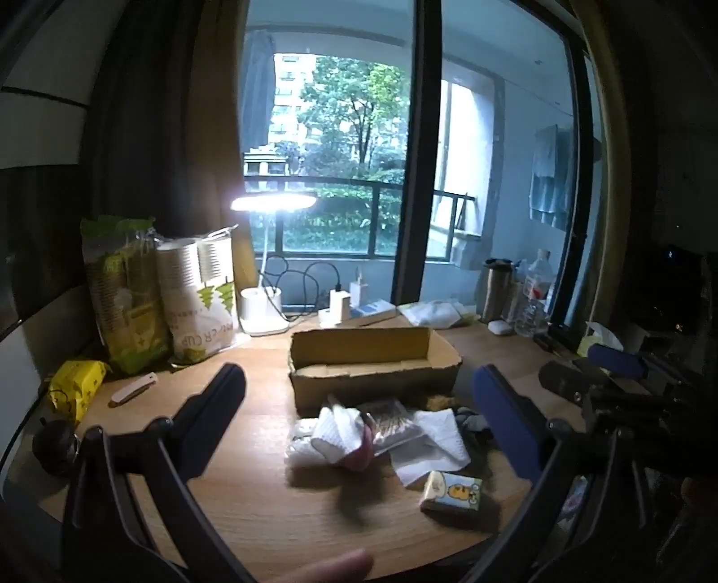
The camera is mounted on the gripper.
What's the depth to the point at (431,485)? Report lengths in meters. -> Approximately 0.233 meters.
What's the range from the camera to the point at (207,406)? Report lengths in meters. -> Approximately 0.084 meters.
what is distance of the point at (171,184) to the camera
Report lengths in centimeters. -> Approximately 43.4 centimeters.
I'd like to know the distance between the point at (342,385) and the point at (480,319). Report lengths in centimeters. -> Approximately 49.6 centimeters.
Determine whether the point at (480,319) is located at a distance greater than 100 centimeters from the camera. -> No.
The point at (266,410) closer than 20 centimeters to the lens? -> No.
